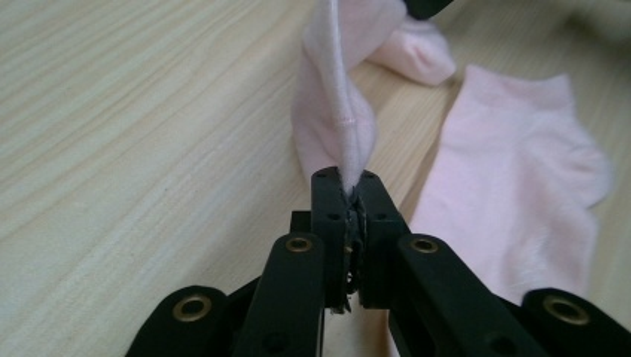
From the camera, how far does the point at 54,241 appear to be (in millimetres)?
122

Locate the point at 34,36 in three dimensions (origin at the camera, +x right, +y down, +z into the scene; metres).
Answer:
(-0.136, -0.069, 0.156)

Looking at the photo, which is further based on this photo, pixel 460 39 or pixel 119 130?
pixel 460 39

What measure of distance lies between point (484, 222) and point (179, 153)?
0.142 metres

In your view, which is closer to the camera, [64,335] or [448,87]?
[64,335]

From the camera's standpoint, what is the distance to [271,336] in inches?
1.95

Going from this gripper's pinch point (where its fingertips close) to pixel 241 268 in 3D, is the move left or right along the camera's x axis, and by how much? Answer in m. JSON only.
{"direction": "left", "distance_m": 0.039}

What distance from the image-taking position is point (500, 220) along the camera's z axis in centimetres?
15.1

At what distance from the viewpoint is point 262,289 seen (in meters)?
0.059

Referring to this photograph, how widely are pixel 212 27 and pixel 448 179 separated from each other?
0.147m

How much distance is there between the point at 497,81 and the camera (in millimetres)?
178

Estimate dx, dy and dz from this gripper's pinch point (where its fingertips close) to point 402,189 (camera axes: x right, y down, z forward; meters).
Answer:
(0.032, -0.002, 0.041)

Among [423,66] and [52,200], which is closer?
[52,200]

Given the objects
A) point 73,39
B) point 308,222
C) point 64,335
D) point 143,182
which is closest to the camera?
point 308,222

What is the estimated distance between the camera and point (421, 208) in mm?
143

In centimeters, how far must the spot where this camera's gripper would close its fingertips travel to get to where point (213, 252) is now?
5.8

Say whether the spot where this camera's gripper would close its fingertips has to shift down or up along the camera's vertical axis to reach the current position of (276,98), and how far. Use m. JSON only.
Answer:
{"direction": "up", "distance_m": 0.048}

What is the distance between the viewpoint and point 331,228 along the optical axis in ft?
0.261

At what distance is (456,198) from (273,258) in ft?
0.365

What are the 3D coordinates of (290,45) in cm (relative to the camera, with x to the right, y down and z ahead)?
(-1.4, -7.4, 17.9)

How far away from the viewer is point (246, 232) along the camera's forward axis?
0.135 metres

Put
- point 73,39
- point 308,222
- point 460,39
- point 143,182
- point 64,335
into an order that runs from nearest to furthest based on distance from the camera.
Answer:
1. point 308,222
2. point 64,335
3. point 143,182
4. point 73,39
5. point 460,39

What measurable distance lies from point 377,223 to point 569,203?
0.459ft

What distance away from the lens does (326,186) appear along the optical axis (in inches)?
3.76

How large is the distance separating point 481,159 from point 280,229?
0.356ft

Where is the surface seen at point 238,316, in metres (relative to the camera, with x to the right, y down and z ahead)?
(-0.015, 0.027, 0.064)

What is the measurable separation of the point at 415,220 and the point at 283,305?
0.319ft
